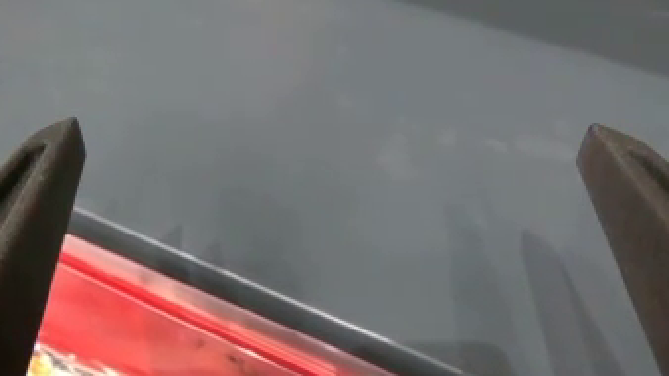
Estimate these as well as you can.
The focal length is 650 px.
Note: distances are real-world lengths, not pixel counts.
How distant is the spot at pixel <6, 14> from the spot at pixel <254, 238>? around 0.131 m
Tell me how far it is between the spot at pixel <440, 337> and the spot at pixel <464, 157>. around 0.063 m
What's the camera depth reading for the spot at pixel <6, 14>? around 0.225 m
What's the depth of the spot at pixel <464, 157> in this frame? around 0.210 m
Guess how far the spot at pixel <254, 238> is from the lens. around 0.184 m
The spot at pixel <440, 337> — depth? around 0.172 m
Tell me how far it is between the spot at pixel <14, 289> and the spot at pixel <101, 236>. around 0.095 m
